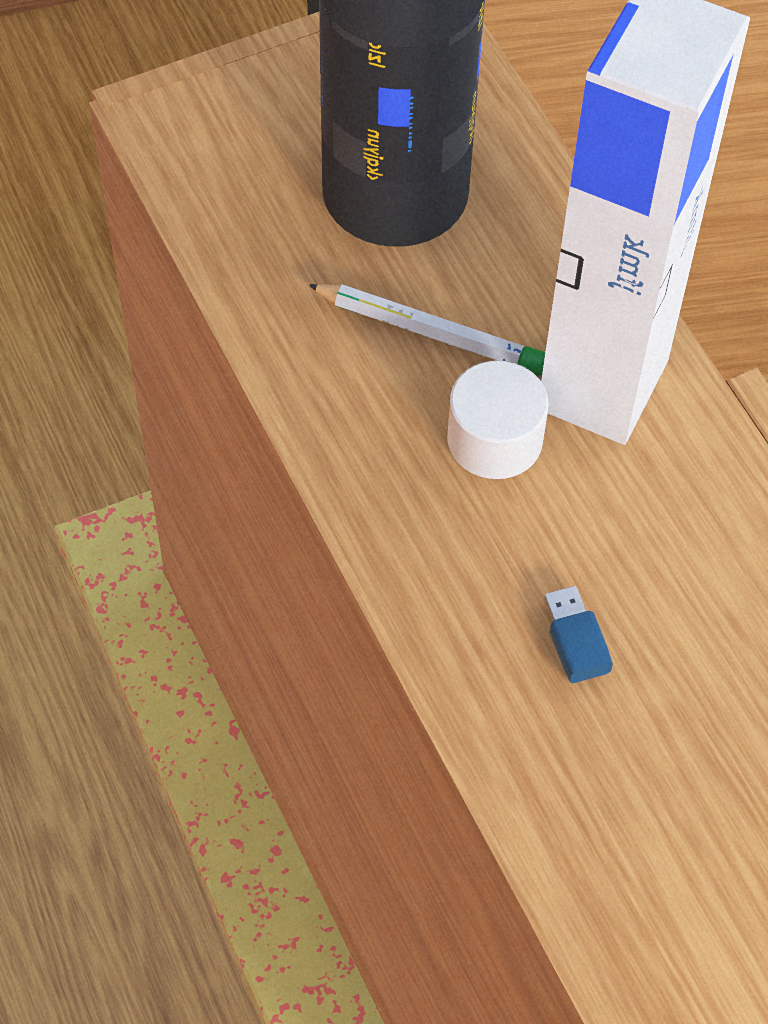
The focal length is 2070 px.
larger camera distance the box near <637, 205> or the pencil near <432, 326>: pencil
the point at <410, 809> distance from viewpoint (metres): 0.81
est. distance the box near <637, 205> to the point at <358, 126> (metres): 0.15
depth to the USB stick near <577, 636> (metres): 0.73
camera-to-cylinder near <497, 419> distance (metres): 0.76
